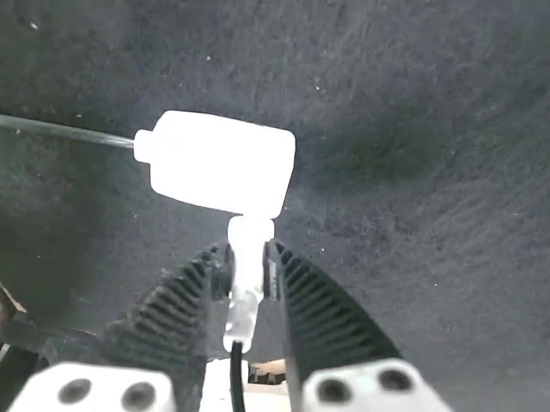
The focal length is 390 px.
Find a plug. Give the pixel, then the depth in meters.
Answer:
[250, 230], 0.135 meters

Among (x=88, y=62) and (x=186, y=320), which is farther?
(x=88, y=62)

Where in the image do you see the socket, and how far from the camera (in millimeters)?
(219, 172), 134 millimeters

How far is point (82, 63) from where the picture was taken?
130mm

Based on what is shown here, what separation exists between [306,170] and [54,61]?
3.73 inches

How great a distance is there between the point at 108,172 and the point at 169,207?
2.8 centimetres

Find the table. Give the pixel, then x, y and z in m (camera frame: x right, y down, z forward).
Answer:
(412, 129), at (0.050, -0.025, 0.136)

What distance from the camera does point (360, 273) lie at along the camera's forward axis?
0.190m

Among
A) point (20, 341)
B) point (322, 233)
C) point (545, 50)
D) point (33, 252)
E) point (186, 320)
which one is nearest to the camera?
point (186, 320)

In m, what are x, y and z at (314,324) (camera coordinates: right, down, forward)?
(0.010, 0.030, 0.093)

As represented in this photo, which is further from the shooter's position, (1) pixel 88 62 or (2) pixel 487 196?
(2) pixel 487 196

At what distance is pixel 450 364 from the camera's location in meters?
0.241

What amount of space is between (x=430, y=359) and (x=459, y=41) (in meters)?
0.194

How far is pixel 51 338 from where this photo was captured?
0.251 metres

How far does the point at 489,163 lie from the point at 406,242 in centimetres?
4.8

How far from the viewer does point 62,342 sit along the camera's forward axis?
0.251 metres

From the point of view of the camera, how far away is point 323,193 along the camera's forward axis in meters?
0.158

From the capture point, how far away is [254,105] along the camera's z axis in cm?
13.5

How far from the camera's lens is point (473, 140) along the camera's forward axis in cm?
13.8

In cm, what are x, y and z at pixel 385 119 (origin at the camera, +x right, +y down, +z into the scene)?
(4.0, -2.8, 13.5)
